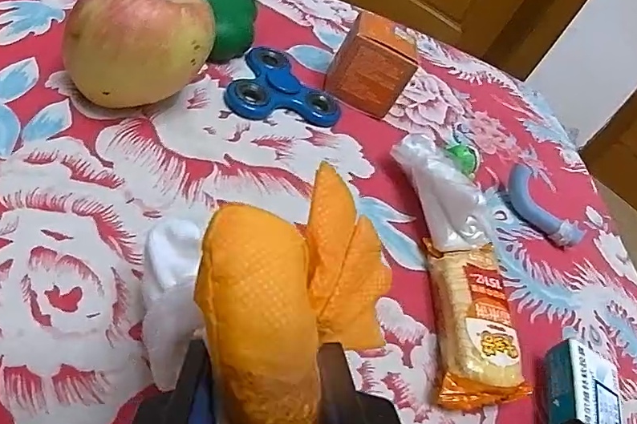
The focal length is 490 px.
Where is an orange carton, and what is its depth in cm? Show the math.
Location: (371, 64)
Endpoints: (340, 46), (408, 84)
Apparent size = √((408 - 340)² + (84 - 46)²) = 78 px
Real size ≈ 4.8 cm
Depth = focal length · real size / apparent size = 490 · 4.8 / 78 = 30.2 cm
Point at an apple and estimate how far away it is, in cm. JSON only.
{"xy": [139, 40], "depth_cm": 19.5}
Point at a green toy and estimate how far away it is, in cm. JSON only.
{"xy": [231, 16], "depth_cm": 28.5}
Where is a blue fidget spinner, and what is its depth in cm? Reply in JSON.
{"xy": [283, 92], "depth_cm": 28.1}
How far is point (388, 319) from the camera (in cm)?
22.0
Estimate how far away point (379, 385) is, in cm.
19.7
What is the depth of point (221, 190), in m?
0.230
